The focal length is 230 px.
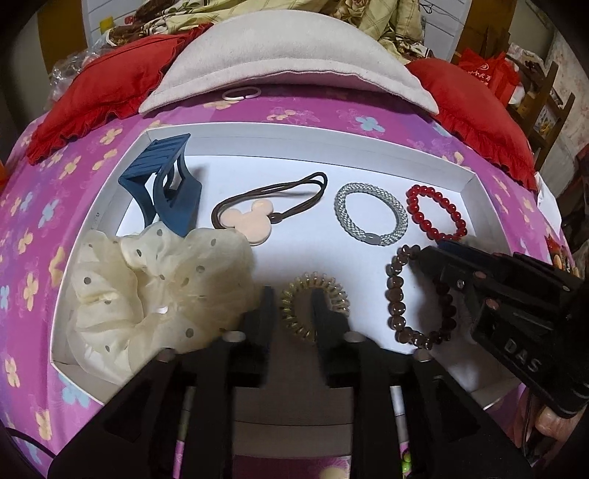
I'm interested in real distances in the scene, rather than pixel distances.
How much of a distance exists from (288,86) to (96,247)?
314 millimetres

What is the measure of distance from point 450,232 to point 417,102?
208 mm

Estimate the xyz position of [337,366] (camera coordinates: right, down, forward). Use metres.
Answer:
(0.015, 0.042, 0.067)

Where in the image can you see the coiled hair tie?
(313, 306)

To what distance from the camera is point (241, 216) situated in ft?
0.490

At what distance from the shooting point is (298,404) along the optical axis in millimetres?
102

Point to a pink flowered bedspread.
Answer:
[40,228]

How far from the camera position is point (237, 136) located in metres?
0.175

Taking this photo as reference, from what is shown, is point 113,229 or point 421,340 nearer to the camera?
point 421,340

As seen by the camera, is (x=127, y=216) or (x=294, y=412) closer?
(x=294, y=412)

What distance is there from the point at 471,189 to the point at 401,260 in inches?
5.46

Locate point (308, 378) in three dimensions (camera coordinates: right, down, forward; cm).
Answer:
(1.0, 7.7, 11.0)

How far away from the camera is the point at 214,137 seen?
0.573 feet

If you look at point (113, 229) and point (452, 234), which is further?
point (452, 234)

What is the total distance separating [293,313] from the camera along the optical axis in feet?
0.413

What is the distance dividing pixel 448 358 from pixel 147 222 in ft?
0.717

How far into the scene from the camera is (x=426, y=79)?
29.6cm

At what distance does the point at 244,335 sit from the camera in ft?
0.266

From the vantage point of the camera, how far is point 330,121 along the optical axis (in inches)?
9.30
